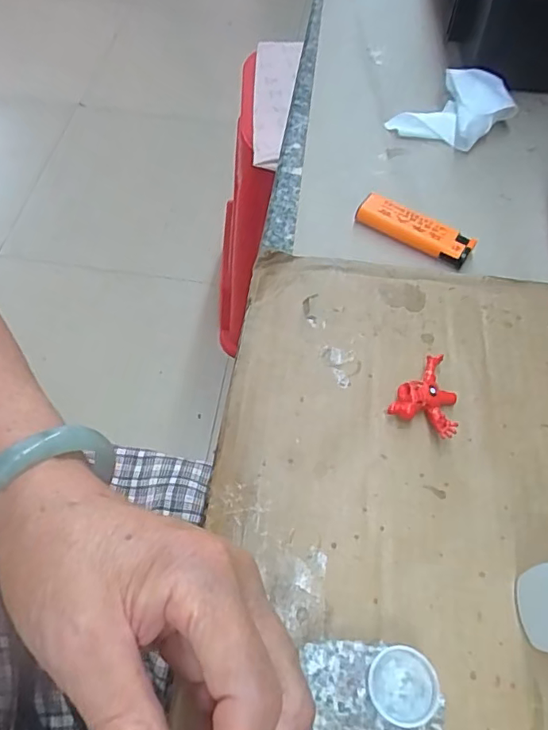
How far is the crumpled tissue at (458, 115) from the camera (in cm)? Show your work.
Endpoints: (404, 138), (483, 70)
True size ≈ 8.2 cm
Size in pixels = sqrt((483 - 404)^2 + (138 - 70)^2) = 104 px
Focal length ≈ 540 px
Distance from the camera = focal length * true size / size in pixels = 540 * 8.2 / 104 = 42.6 cm
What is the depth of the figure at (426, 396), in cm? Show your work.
Endpoints: (441, 354), (441, 438)
True size ≈ 4.6 cm
Size in pixels = 438 - 354 = 84 px
Distance from the camera = focal length * true size / size in pixels = 540 * 4.6 / 84 = 29.6 cm
